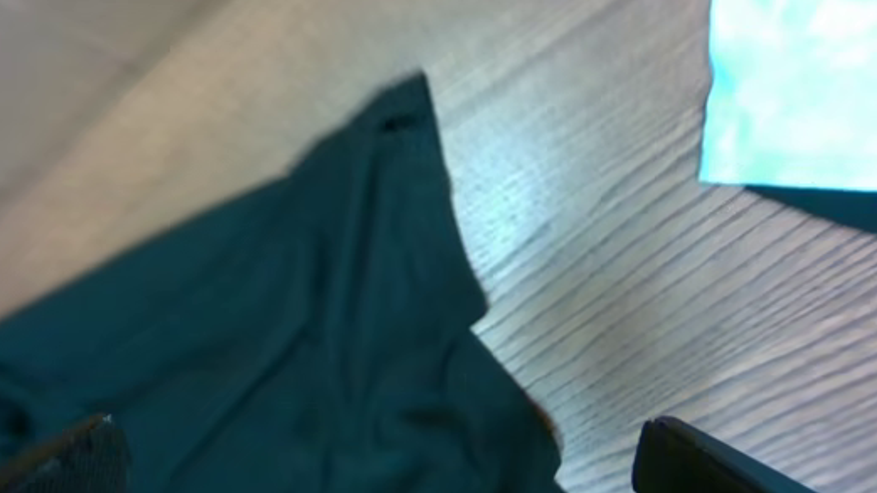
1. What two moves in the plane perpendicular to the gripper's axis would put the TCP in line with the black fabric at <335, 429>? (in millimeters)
left by 30, down by 182
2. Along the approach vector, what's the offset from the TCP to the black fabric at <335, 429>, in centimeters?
19.7
